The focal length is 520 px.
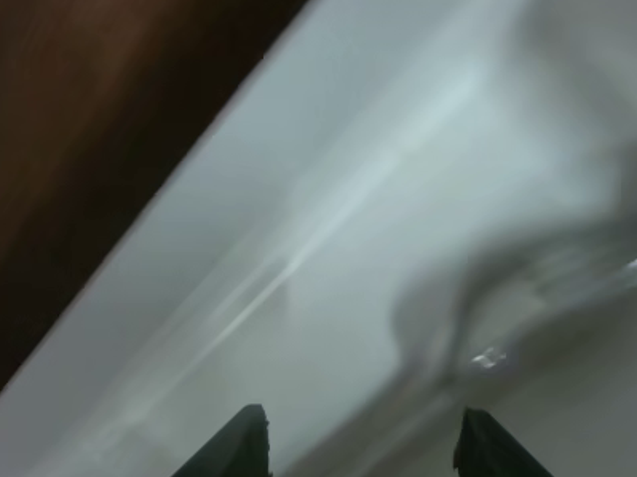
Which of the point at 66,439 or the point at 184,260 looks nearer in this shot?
the point at 184,260

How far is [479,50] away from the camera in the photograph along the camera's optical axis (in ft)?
0.41

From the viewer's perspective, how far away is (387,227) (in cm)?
14.6

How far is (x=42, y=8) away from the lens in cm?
15.8

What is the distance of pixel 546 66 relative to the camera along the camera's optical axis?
122mm

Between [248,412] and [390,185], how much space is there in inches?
2.99

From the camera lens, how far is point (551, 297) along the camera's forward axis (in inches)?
5.46

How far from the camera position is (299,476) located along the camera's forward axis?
18.3 centimetres

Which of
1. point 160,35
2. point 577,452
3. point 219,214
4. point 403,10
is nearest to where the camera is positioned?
point 403,10

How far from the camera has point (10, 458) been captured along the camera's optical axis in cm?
15.1

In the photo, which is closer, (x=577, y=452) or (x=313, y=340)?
(x=577, y=452)

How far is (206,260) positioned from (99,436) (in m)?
0.13

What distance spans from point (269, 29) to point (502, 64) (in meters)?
0.06

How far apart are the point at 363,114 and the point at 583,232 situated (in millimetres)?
76

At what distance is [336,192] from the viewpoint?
14.5 centimetres

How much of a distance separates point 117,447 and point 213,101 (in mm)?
141

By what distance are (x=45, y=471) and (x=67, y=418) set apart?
2.4 centimetres

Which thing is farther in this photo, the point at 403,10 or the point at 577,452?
the point at 577,452

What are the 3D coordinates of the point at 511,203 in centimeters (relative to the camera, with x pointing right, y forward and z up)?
(5.2, 13.4, 0.9)

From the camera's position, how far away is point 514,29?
0.396 feet

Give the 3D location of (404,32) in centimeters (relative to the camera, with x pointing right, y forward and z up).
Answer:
(1.4, 8.6, 3.4)

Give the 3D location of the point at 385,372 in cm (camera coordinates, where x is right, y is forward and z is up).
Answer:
(2.1, 16.1, -4.2)

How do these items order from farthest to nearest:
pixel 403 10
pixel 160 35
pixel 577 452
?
pixel 160 35 > pixel 577 452 > pixel 403 10
